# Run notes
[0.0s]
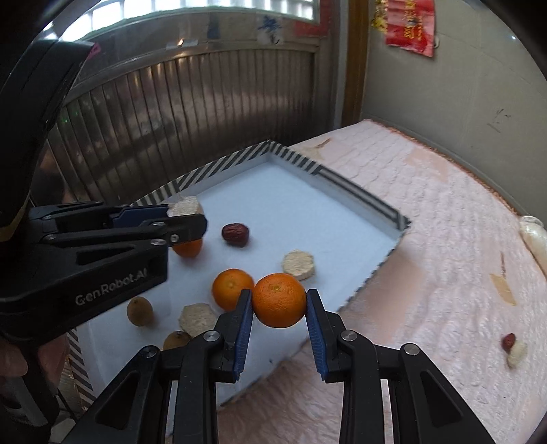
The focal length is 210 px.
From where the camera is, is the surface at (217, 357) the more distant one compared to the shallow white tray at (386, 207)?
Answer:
nope
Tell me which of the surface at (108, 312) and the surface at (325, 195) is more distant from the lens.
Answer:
the surface at (325, 195)
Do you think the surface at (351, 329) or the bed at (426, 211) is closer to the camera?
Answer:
the surface at (351, 329)
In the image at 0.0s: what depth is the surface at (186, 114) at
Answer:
30.8 centimetres
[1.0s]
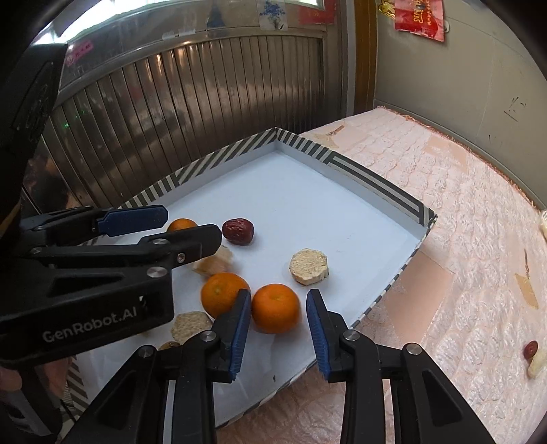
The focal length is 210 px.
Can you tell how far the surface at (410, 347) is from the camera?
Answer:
6.2 centimetres
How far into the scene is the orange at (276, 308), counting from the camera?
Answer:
11.3 centimetres
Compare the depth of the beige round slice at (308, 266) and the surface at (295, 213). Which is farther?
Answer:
the surface at (295, 213)
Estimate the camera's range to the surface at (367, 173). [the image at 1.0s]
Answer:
18.2 centimetres
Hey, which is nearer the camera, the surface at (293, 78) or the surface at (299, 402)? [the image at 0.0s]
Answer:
the surface at (299, 402)
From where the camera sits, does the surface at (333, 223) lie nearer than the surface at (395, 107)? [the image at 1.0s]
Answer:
yep
